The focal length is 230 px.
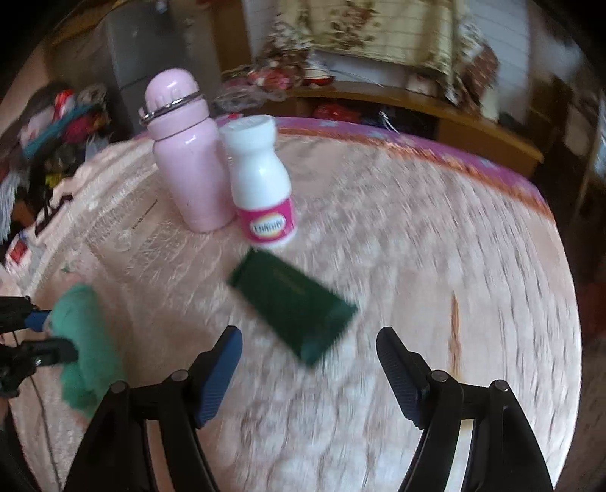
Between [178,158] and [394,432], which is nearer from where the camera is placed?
[394,432]

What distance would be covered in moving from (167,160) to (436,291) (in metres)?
0.248

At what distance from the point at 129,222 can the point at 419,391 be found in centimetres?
37.5

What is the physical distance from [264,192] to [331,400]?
0.147m

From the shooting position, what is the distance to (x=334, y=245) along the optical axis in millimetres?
201

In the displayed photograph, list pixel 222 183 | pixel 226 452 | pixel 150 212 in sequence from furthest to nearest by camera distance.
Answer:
pixel 150 212, pixel 222 183, pixel 226 452

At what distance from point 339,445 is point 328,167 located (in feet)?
0.970

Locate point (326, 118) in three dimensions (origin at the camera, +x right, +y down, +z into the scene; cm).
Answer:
(10.3, -78.8, 105.5)

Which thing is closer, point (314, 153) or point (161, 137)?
point (161, 137)

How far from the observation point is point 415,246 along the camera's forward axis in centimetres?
19.3

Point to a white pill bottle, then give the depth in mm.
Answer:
[261, 182], 156 mm

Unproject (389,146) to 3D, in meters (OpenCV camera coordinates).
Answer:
(0.132, -0.192, 0.321)

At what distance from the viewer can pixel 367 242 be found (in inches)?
7.90

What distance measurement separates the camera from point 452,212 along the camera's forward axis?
0.219 metres

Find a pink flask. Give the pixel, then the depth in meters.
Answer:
(186, 159), 0.160 meters

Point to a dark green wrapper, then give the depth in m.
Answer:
(294, 303), 0.142 m

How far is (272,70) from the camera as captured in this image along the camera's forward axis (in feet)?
3.113

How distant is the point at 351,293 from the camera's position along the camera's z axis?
0.170m

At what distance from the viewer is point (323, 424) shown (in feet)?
0.377

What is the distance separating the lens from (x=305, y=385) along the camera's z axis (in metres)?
0.131
